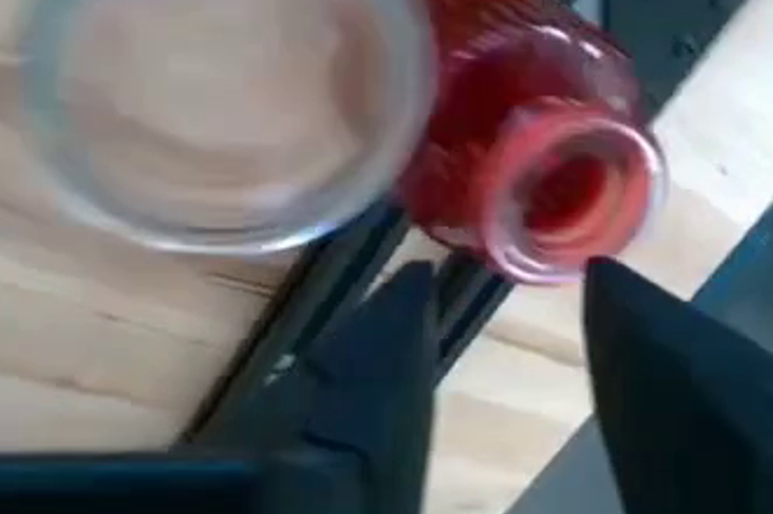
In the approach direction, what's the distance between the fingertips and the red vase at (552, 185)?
1.2 in

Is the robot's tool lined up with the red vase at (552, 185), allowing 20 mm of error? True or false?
true

